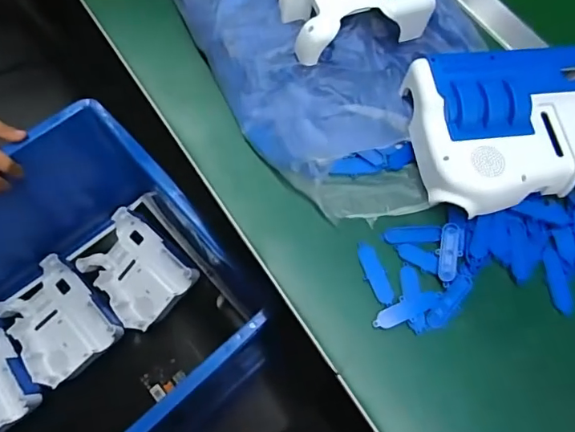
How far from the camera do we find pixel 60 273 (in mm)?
894

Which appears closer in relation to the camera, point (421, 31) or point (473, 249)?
point (473, 249)

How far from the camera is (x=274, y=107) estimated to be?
1.454 feet

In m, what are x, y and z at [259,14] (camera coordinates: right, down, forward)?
(-0.027, -0.196, 0.472)

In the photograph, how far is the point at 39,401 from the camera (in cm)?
79.2

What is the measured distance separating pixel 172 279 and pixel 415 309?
0.559m

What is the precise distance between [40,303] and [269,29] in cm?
67.8

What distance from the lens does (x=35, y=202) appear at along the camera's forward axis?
2.962ft

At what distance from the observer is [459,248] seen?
0.417 meters

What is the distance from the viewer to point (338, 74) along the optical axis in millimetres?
450

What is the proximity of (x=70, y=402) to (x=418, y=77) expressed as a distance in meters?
0.772

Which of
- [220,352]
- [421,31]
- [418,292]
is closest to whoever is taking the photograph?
[418,292]

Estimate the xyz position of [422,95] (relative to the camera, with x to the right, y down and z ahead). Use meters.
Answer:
(0.118, -0.105, 0.419)

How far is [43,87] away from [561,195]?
132.8cm

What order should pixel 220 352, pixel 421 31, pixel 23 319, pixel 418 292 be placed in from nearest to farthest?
pixel 418 292 → pixel 421 31 → pixel 220 352 → pixel 23 319

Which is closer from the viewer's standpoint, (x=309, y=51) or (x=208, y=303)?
(x=309, y=51)

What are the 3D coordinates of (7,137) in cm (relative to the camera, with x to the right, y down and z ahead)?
(-37.9, -10.6, 66.9)

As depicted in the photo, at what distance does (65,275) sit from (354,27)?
0.699 m

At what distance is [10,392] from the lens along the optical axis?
796 mm

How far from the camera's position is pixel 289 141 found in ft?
1.419

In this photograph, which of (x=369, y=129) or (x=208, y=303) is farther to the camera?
(x=208, y=303)

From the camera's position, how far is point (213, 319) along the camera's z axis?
88.8 centimetres

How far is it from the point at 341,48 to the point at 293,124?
0.312 ft
